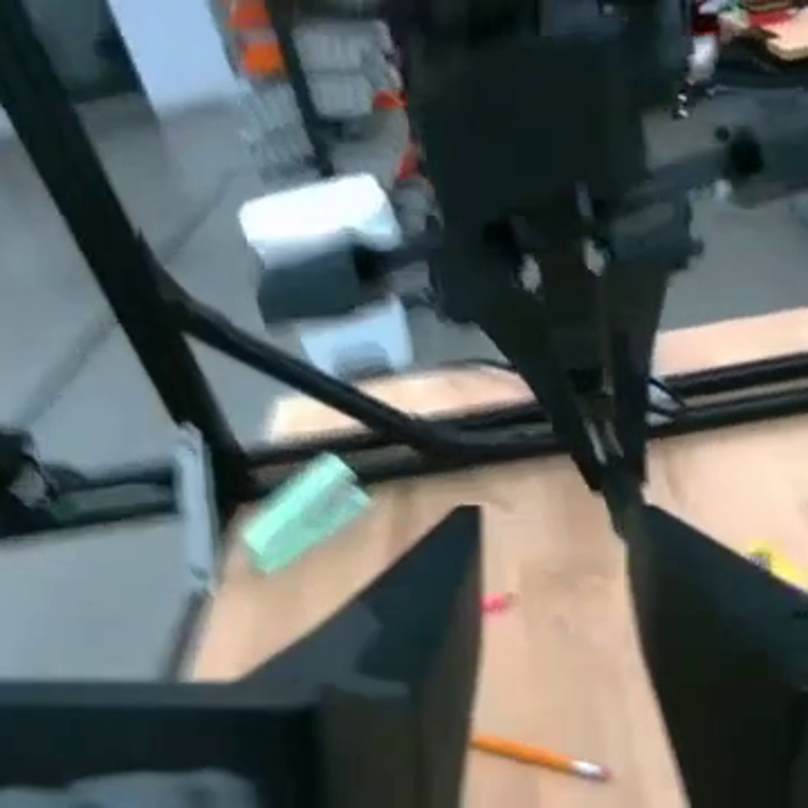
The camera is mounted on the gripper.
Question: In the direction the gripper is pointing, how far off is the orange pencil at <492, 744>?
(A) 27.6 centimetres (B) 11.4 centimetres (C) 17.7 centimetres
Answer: A

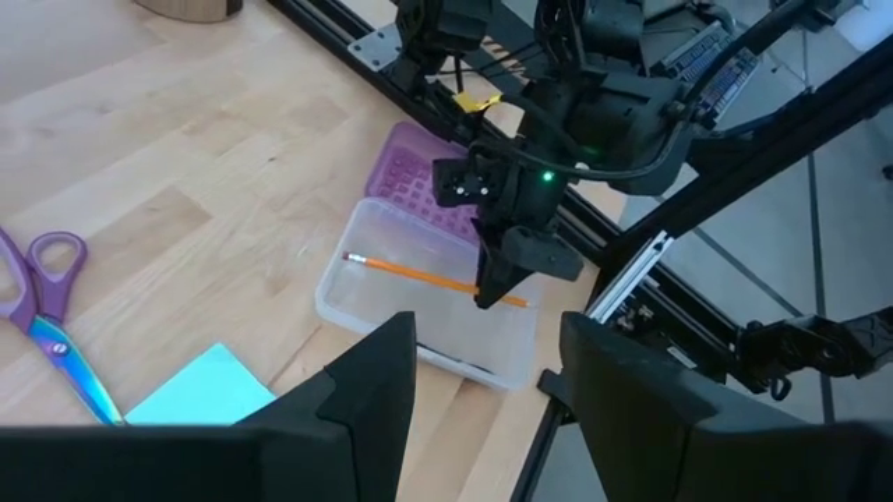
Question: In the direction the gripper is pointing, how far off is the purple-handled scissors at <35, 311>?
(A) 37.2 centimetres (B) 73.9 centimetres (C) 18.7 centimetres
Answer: C

